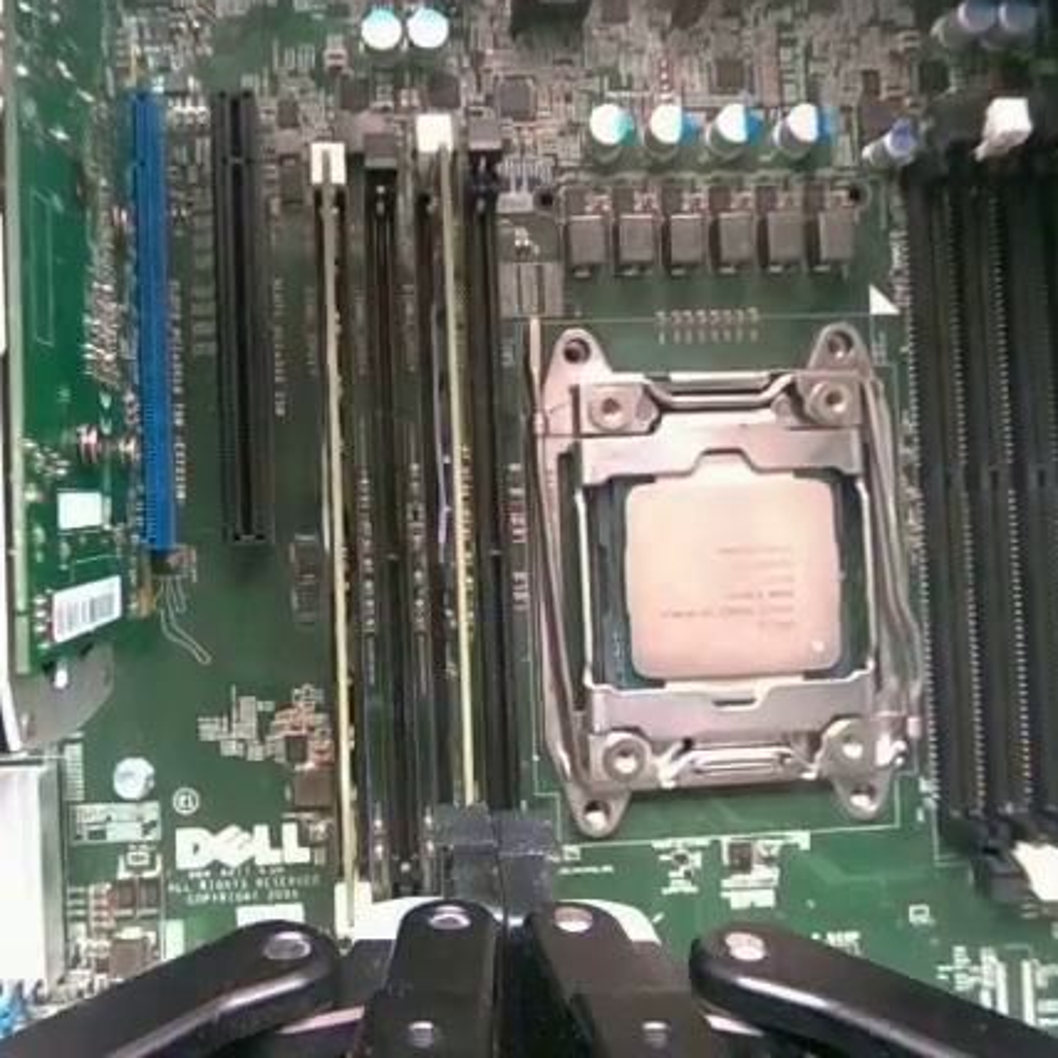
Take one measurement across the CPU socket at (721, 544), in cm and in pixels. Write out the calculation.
Actual size ≈ 8.3 cm
Endpoints: (711, 374), (737, 784)
Size in the image = √((737 − 711)² + (784 − 374)²) = 411 px
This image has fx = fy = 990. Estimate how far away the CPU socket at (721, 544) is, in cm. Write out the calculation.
Depth = focal length × actual size ÷ size in the image = 990 × 8.3 ÷ 411 = 20.0 cm
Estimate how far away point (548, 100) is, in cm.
20.5
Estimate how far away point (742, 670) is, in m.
0.196
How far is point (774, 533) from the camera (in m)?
0.197
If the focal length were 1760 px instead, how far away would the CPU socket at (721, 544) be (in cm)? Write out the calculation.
Depth = focal length × actual size ÷ size in the image = 1760 × 8.3 ÷ 411 = 35.5 cm
